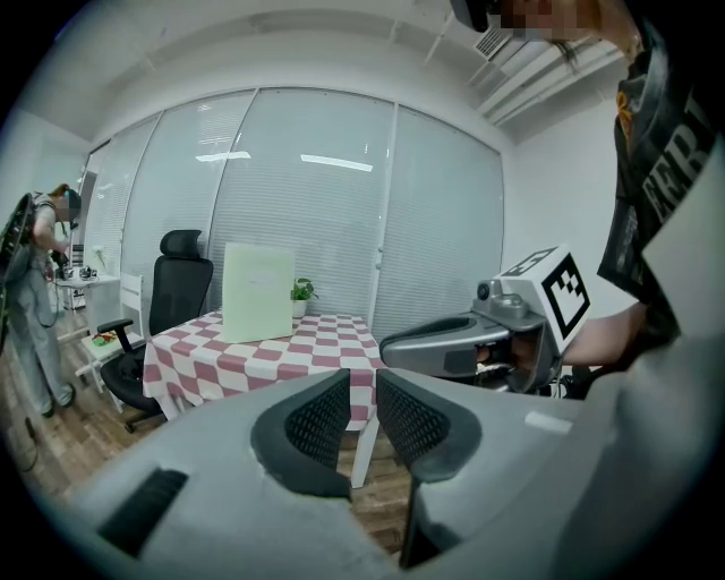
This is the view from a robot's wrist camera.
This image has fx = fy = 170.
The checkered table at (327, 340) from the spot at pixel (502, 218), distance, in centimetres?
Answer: 173.9
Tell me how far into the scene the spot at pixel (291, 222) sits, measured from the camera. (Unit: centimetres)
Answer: 95.5
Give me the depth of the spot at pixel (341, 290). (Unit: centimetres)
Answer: 105.2
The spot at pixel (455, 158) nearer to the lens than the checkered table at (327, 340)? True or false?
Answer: false
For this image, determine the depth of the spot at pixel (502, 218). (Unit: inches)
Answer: 48.9
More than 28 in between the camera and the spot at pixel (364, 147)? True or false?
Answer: true
